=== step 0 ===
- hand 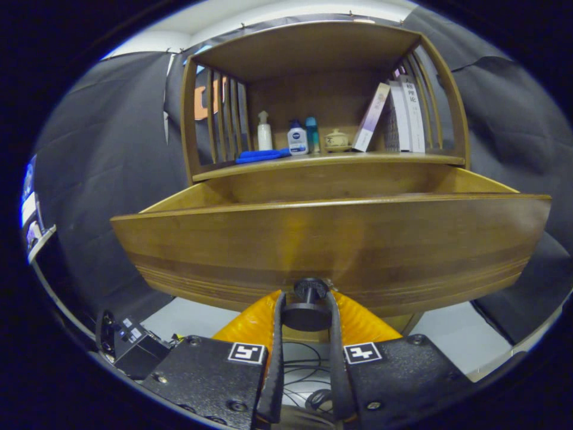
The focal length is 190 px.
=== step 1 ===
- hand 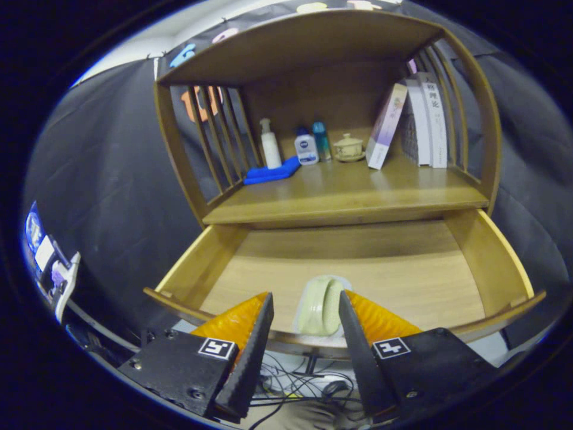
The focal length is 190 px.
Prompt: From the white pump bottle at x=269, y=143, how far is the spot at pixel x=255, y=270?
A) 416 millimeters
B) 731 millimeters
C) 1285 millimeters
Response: A

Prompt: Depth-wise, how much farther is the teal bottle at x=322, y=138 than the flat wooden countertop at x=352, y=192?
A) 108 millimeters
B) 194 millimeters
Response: B

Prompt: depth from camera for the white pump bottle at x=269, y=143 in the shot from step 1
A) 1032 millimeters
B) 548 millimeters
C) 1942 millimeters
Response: B

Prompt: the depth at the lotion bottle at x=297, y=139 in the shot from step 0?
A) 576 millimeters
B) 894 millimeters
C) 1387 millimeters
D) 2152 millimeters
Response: A

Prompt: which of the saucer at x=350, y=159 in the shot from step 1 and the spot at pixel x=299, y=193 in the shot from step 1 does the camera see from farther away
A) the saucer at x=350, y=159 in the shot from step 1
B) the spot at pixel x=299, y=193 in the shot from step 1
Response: A

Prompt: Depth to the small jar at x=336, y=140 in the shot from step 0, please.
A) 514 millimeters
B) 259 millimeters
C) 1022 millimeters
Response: A

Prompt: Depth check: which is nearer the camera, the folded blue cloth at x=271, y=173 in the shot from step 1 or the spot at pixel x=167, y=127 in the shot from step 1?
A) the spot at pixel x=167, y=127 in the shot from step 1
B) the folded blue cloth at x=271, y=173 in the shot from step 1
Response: A

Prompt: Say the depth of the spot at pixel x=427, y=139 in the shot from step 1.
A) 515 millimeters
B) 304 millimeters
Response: B

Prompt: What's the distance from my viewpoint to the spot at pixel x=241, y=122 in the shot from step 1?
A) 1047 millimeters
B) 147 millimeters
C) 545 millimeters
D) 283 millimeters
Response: C

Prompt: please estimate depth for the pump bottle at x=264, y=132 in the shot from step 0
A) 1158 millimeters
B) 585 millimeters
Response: B

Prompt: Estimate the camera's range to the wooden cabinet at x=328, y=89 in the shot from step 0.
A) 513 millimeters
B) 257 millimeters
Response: A

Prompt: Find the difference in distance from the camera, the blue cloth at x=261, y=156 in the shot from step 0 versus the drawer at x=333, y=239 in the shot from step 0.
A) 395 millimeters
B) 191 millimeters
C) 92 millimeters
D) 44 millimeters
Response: A

